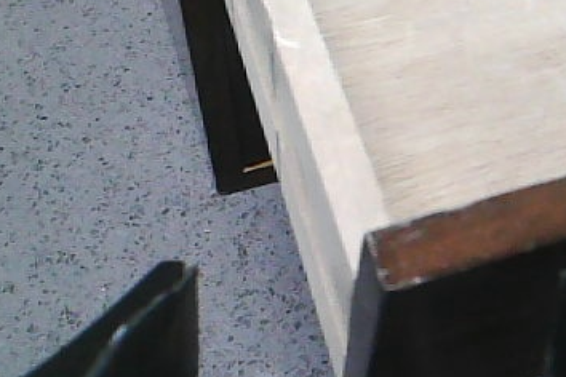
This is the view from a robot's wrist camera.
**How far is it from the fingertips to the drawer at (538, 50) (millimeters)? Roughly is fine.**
Measured at the fingertips, my distance to the drawer at (538, 50) is 135 millimeters.

